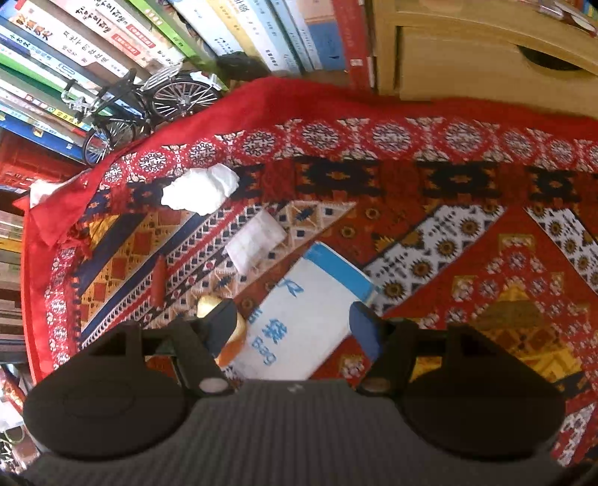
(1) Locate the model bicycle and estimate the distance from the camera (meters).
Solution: (150, 105), 0.203m
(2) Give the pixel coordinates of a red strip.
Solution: (158, 280)
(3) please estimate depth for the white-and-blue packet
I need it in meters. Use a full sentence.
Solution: From the look of it, the white-and-blue packet is 0.185m from the camera.
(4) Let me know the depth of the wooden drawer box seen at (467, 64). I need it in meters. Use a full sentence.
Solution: The wooden drawer box seen at (467, 64) has a depth from the camera of 0.126m.
